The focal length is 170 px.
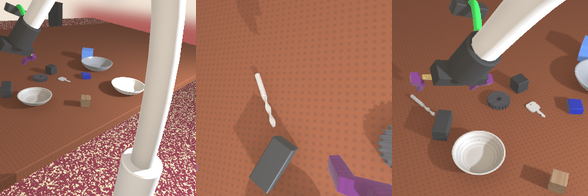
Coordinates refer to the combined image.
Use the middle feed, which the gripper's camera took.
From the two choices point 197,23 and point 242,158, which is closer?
point 242,158

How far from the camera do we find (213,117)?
265mm

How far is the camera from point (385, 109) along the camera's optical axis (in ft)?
0.690

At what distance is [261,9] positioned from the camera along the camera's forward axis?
0.906ft

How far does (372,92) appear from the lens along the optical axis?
0.711ft

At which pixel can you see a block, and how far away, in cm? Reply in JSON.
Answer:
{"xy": [273, 163], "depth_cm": 19.9}

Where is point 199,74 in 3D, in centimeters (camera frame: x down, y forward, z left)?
(-4.3, 28.7, 17.4)

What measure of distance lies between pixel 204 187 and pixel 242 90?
0.165 metres

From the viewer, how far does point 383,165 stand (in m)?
0.201

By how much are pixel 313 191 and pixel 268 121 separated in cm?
10.7

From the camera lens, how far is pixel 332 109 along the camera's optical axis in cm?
22.4

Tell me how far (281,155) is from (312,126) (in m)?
0.057

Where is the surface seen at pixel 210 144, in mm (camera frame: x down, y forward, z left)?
(77, 258, 137)

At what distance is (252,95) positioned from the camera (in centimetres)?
25.4

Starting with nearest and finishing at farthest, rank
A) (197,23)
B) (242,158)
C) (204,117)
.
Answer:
(242,158) → (204,117) → (197,23)

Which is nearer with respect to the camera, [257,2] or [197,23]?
[257,2]

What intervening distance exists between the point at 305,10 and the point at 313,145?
195mm

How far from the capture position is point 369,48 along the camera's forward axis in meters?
0.226
